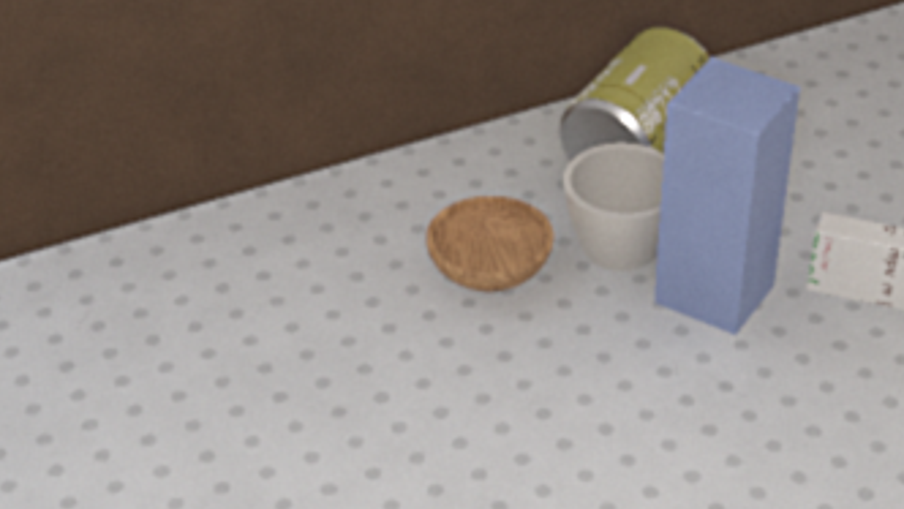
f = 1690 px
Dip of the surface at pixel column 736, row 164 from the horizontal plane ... 90°
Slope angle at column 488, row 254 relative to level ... 0°
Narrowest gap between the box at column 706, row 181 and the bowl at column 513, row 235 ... 72 millimetres
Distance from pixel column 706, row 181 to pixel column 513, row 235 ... 176 millimetres
